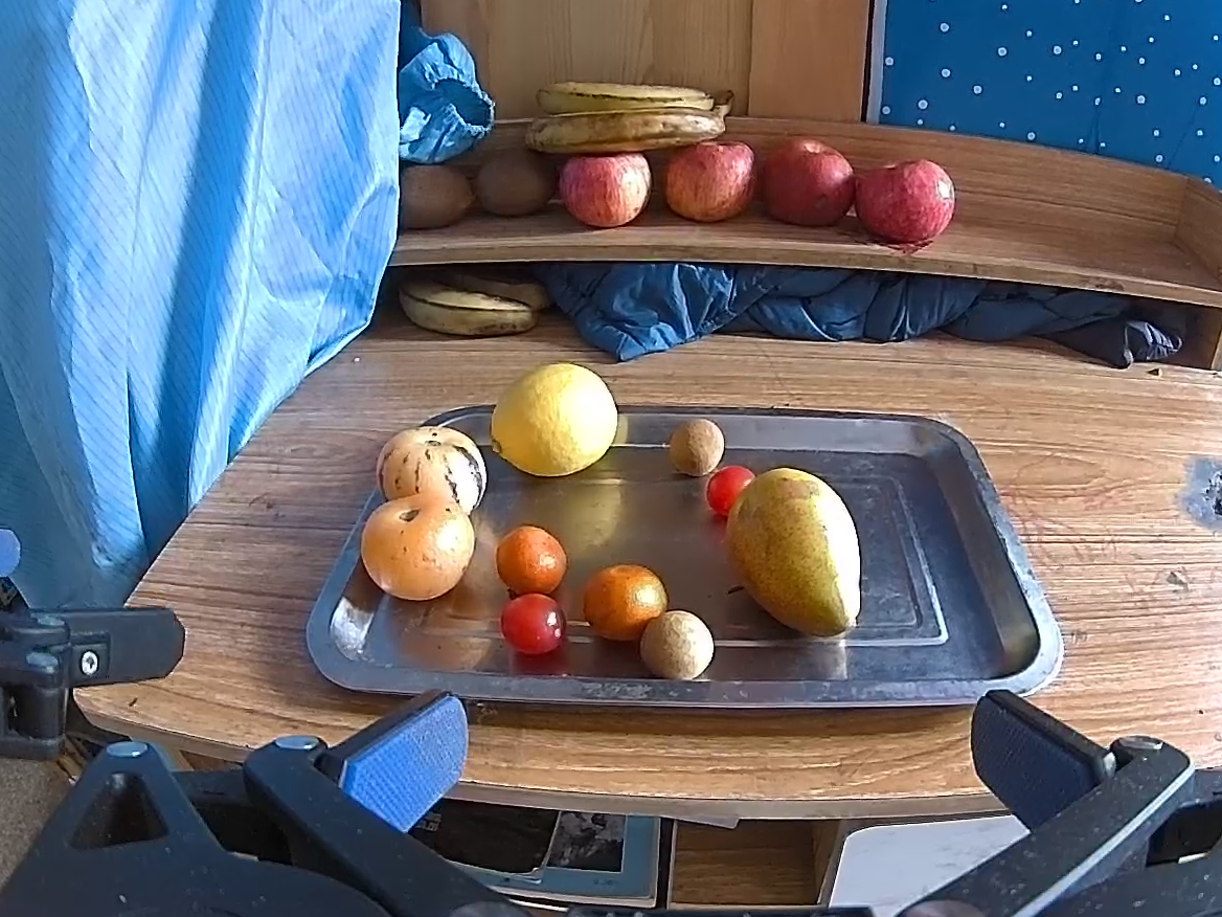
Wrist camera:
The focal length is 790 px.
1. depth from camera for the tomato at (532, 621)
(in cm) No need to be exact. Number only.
28
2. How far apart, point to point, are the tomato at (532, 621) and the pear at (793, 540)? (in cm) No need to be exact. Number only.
10
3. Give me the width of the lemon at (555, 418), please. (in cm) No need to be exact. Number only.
6
